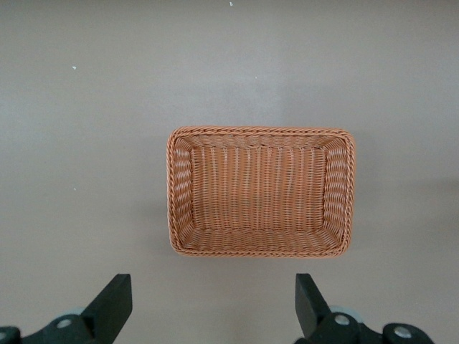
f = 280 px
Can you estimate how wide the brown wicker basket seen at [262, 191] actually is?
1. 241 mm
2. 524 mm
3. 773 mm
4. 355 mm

1. 241 mm

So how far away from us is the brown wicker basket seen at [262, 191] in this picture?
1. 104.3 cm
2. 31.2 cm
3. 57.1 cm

3. 57.1 cm

